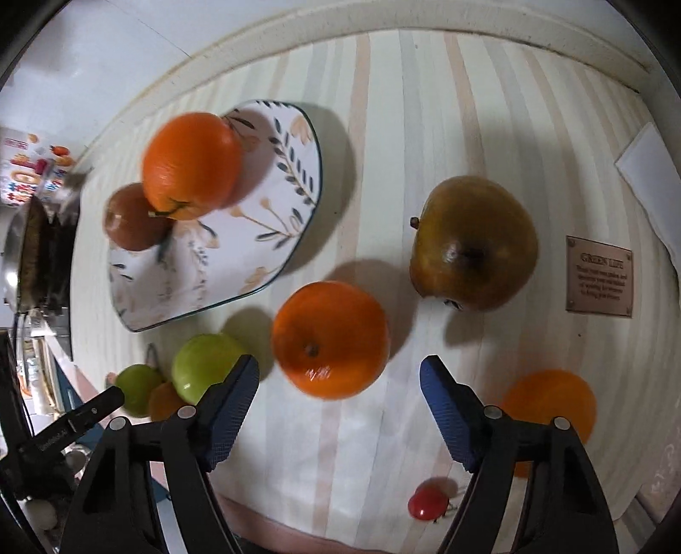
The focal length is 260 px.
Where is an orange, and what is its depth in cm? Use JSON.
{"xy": [330, 331], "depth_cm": 11.5}
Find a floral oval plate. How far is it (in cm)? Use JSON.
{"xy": [218, 258], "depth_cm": 18.7}
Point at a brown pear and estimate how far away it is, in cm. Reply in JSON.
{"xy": [476, 245], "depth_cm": 8.4}
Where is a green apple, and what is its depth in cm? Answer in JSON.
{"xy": [202, 364], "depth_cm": 13.7}
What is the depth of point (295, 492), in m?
0.170
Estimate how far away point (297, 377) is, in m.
0.120
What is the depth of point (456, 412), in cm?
7.2
